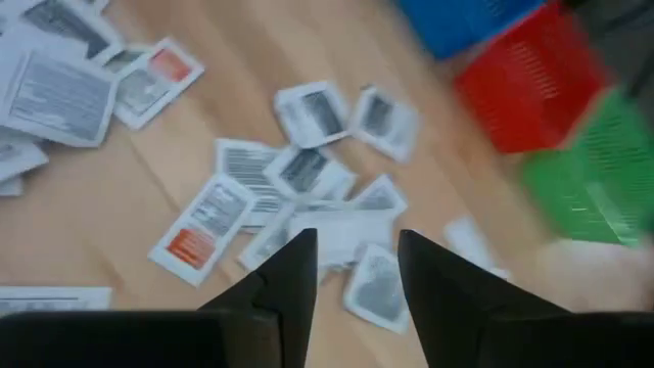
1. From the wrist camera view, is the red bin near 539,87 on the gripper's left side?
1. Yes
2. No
2. No
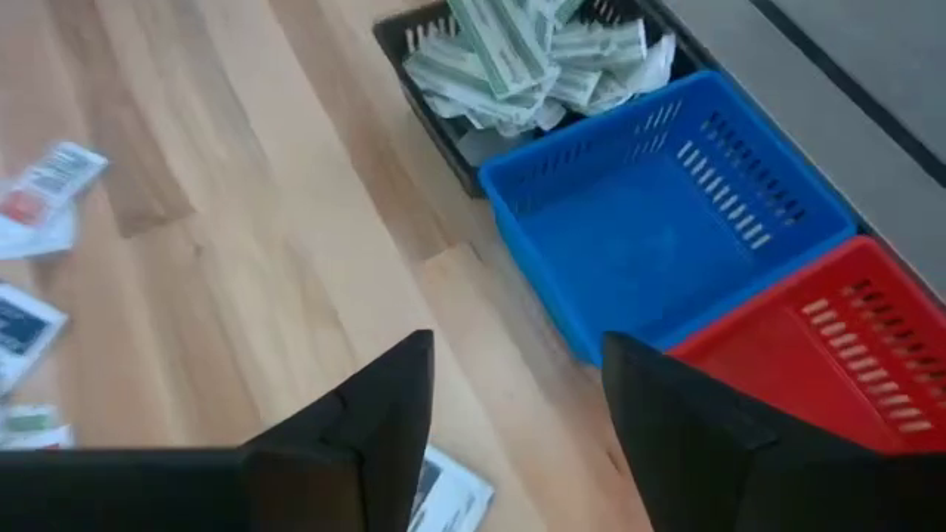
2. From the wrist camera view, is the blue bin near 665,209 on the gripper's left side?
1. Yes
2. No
2. No
